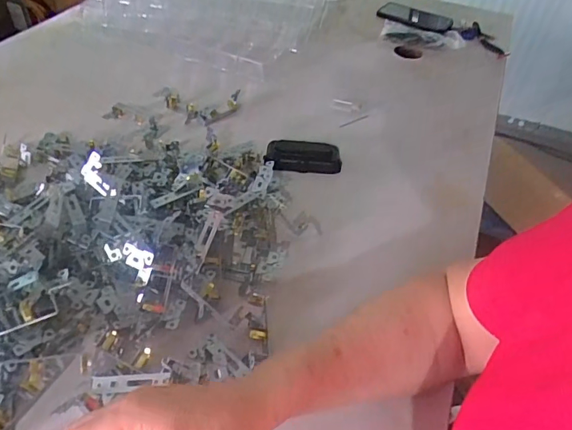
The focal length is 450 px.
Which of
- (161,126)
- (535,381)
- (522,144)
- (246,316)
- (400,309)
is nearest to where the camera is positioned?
(535,381)

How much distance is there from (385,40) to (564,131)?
1.541 metres

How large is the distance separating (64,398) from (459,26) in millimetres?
1076

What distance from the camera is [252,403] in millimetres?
293

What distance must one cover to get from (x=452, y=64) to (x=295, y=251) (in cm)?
61.5

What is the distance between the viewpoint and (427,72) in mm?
910

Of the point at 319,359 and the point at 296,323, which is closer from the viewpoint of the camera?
the point at 319,359

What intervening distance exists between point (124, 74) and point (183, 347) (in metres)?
0.605

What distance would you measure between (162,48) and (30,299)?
2.030 feet

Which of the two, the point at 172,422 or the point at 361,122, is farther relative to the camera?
the point at 361,122

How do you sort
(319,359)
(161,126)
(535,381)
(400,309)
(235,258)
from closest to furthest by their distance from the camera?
1. (535,381)
2. (319,359)
3. (400,309)
4. (235,258)
5. (161,126)

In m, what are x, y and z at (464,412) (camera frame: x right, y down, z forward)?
(0.119, 0.132, 0.303)

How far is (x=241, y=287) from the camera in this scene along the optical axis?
0.499 metres

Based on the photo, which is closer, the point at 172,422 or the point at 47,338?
the point at 172,422

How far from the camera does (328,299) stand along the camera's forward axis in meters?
0.495

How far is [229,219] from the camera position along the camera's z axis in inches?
20.43

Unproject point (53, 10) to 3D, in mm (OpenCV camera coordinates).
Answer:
(-1212, -1063, 2368)

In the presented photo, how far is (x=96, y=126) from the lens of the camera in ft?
2.311

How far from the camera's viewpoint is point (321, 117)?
763 millimetres

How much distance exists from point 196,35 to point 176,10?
0.184 ft

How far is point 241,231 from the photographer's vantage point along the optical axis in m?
0.534

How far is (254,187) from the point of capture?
21.71 inches

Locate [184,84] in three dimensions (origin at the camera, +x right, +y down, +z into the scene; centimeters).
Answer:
(-20.0, -25.4, 89.0)
